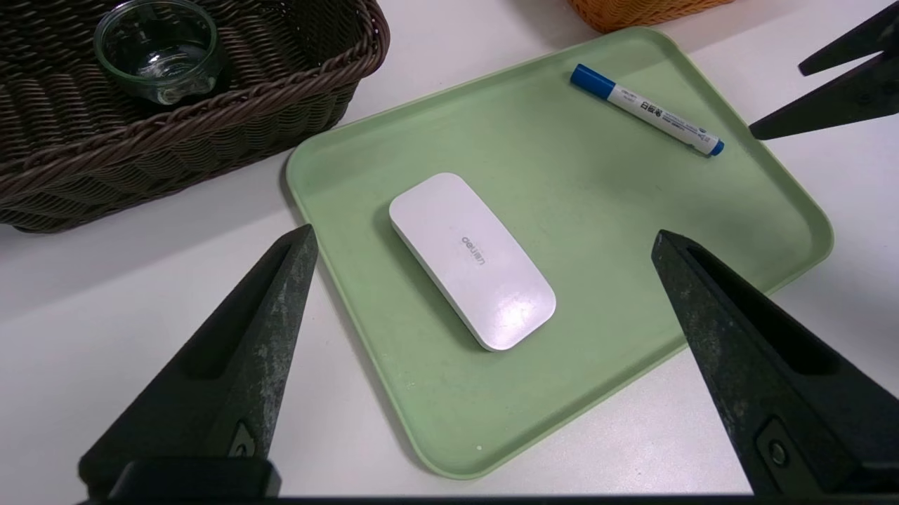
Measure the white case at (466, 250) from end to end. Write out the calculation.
Physical span ≈ 12.8 cm
Edges: (418, 185), (529, 333)
Span in the image = √((529 − 418)² + (333 − 185)²) = 185 px
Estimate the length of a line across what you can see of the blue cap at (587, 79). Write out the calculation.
Physical span ≈ 3.8 cm
Edges: (573, 71), (610, 92)
Span in the image = √((610 − 573)² + (92 − 71)²) = 43 px
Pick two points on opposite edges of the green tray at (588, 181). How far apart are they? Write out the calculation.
Physical span ≈ 26.9 cm
Edges: (462, 84), (645, 372)
Span in the image = √((645 − 462)² + (372 − 84)²) = 341 px
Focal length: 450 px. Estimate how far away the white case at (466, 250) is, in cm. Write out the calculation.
Distance from the camera = focal length × physical span / span in the image = 450 × 12.8 / 185 = 31.1 cm
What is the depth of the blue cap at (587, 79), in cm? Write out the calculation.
Distance from the camera = focal length × physical span / span in the image = 450 × 3.8 / 43 = 39.8 cm
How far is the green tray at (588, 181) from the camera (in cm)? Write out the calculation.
Distance from the camera = focal length × physical span / span in the image = 450 × 26.9 / 341 = 35.5 cm
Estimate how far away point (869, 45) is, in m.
0.293
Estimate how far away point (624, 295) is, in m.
0.335
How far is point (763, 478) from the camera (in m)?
0.080
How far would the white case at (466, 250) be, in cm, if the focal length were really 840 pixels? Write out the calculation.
Distance from the camera = focal length × physical span / span in the image = 840 × 12.8 / 185 = 58.1 cm
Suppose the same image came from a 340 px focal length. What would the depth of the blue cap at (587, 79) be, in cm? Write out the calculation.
Distance from the camera = focal length × physical span / span in the image = 340 × 3.8 / 43 = 30.0 cm
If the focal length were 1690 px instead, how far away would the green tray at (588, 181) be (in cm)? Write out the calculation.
Distance from the camera = focal length × physical span / span in the image = 1690 × 26.9 / 341 = 133.3 cm
